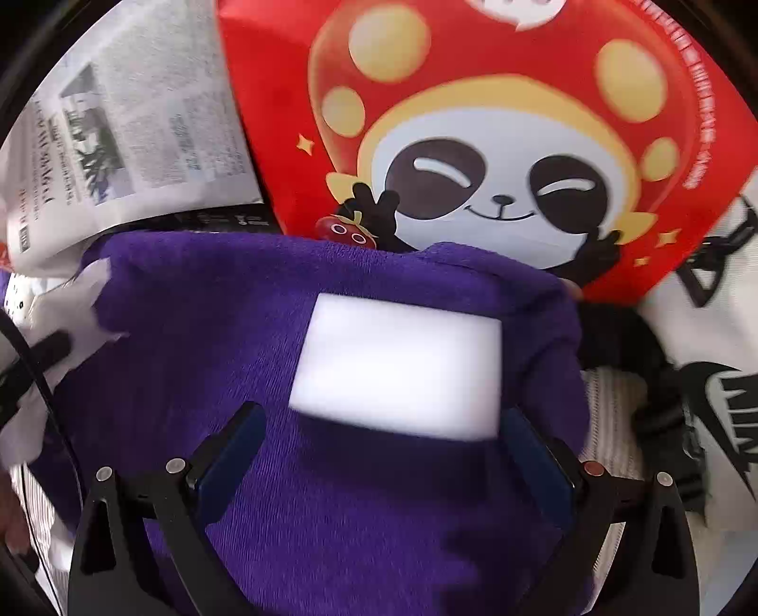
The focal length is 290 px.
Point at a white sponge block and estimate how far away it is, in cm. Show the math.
Location: (398, 370)
Opposite edges: (300, 354), (501, 383)
Apparent size = √((501 - 300)² + (383 - 354)²) = 203 px
Real size ≈ 8.0 cm
Distance = focal length × real size / apparent size = 290 × 8.0 / 203 = 11.4 cm
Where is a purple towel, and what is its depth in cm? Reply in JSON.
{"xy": [331, 521], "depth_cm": 10.7}
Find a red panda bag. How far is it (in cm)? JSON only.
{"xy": [473, 141], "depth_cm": 8.4}
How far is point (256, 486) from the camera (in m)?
0.113
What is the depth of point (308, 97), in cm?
8.2
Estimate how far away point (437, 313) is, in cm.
11.9
